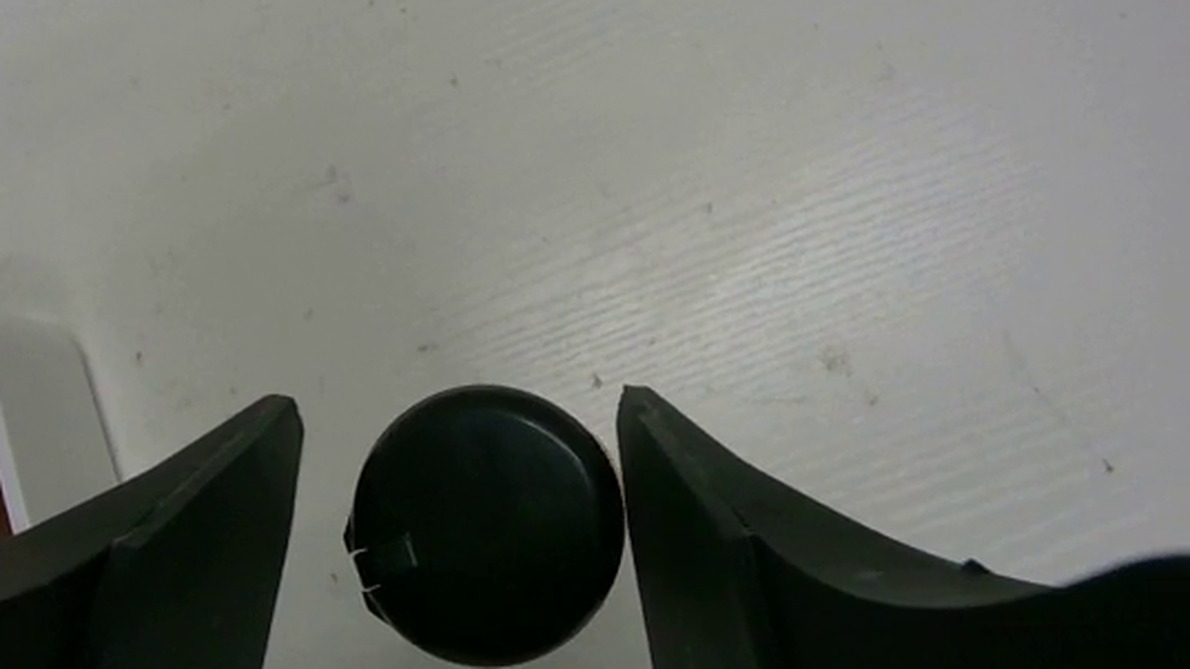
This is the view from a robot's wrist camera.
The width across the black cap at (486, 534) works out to 39 mm.
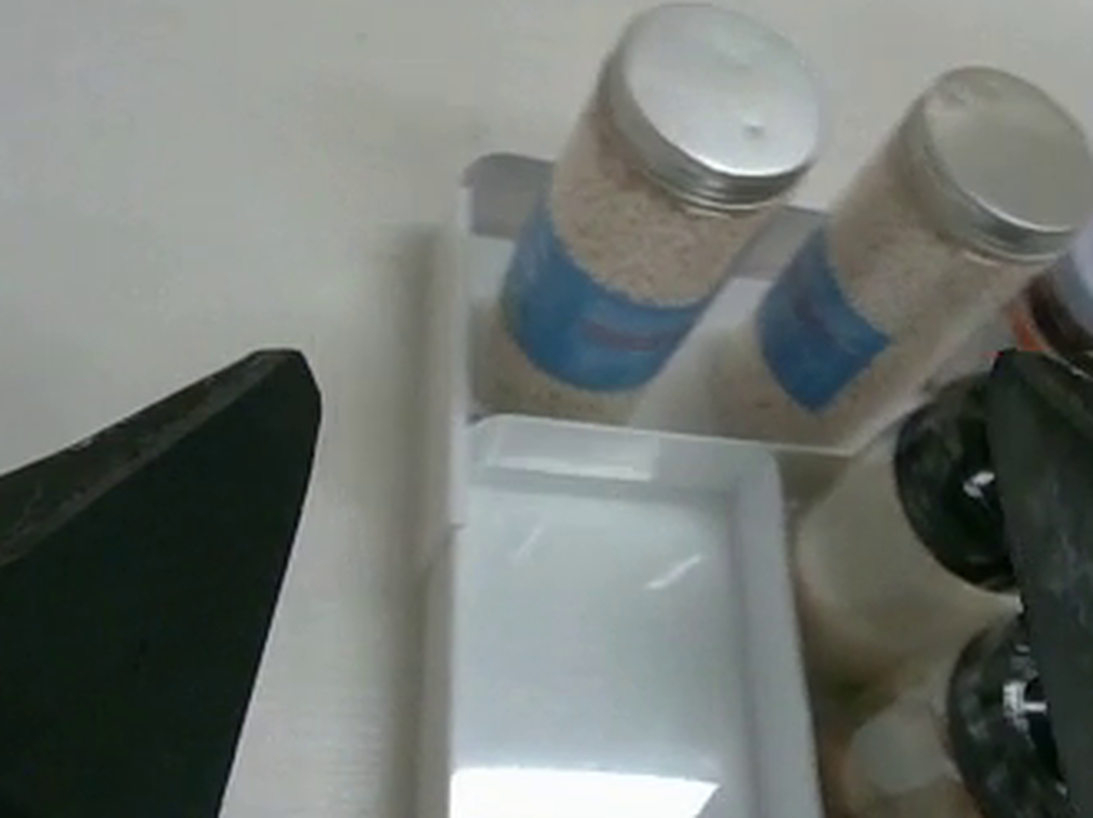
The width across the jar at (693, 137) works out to 53 mm.
